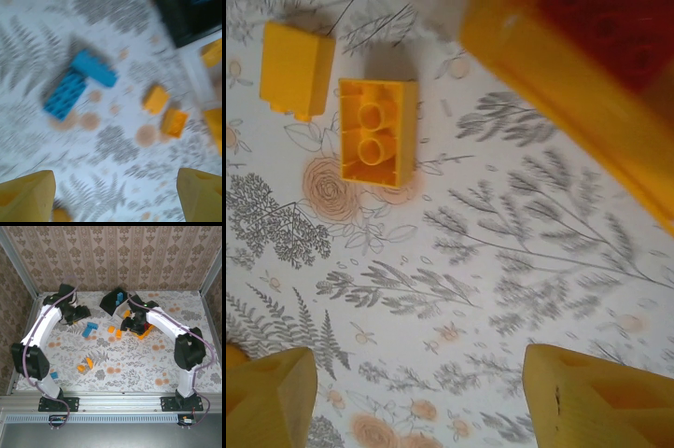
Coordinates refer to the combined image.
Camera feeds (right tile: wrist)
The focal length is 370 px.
**how much further forward from the jaw tips to the red-filled orange bin seen at (585, 98)
a) 85mm b) 53mm c) 21mm d) 33mm**
b

**You're looking through the wrist camera. How would you move to aim straight at the red-filled orange bin seen at (585, 98)?
a) right 54mm, then up 59mm b) right 54mm, then down 59mm c) left 54mm, then down 59mm d) left 54mm, then up 59mm**
a

**my fingertips and the orange brick seen at (377, 130), less than 68mm apart?
a) No b) Yes**
a

